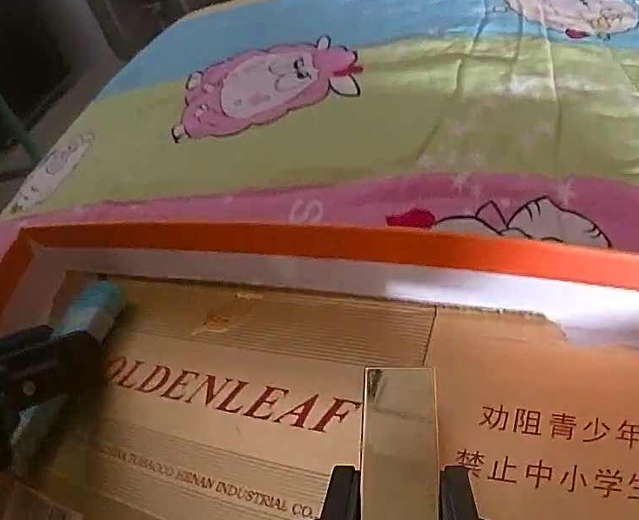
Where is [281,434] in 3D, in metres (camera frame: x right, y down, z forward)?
(-0.012, 0.050, 0.146)

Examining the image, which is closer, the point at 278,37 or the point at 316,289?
the point at 316,289

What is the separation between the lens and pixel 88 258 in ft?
0.70

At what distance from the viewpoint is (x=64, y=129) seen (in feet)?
6.65

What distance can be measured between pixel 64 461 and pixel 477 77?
0.25 metres

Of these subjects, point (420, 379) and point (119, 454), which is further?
point (119, 454)

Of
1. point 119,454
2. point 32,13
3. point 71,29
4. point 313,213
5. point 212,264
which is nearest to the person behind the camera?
point 119,454

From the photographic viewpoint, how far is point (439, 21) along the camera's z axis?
29.9cm

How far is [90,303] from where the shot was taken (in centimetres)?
19.4

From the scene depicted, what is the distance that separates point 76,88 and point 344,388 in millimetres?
2650

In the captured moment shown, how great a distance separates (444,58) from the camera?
26.4 cm

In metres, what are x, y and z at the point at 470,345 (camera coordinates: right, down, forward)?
(0.044, 0.024, 0.147)

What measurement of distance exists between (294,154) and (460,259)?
4.82 inches

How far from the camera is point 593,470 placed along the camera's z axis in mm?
111

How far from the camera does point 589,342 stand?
0.442 feet

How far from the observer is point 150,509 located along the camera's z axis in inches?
5.52

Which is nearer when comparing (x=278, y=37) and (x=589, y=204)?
(x=589, y=204)

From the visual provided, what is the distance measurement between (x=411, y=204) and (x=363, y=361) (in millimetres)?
68

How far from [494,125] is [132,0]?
188.8 cm

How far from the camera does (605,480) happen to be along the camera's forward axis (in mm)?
109

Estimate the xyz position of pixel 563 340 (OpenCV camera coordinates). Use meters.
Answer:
(0.070, 0.022, 0.138)

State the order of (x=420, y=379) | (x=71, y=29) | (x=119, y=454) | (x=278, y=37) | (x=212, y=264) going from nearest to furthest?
(x=420, y=379), (x=119, y=454), (x=212, y=264), (x=278, y=37), (x=71, y=29)

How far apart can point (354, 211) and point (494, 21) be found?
0.17m
